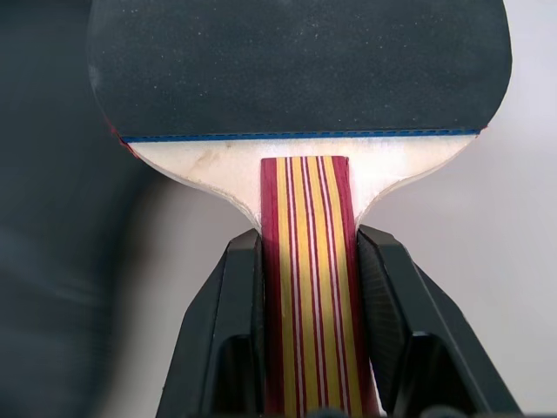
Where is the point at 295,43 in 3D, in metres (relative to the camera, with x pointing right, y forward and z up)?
(0.007, 0.109, 0.053)

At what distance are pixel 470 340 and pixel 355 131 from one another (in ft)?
0.22

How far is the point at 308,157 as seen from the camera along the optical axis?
3.86 inches

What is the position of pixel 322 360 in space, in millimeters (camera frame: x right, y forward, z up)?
(11, 76, -34)

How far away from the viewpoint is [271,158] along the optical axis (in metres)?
0.10

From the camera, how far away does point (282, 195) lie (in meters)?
0.09

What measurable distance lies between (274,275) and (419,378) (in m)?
0.04

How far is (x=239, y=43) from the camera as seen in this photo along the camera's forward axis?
0.11m

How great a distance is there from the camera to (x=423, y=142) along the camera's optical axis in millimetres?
106

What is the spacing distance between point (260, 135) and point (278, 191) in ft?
0.07

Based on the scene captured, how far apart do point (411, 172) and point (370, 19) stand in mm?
53

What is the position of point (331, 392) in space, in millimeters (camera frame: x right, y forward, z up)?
(12, 74, -40)

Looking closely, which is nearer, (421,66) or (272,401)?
(272,401)

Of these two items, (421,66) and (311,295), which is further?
(421,66)

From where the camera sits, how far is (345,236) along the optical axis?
8.8cm

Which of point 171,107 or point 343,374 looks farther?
point 171,107

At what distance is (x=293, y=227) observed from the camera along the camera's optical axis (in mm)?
88

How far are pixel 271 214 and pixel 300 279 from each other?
0.062 ft

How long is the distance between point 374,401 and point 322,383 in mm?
12

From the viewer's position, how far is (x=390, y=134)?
106mm

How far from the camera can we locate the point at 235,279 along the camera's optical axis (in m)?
0.07
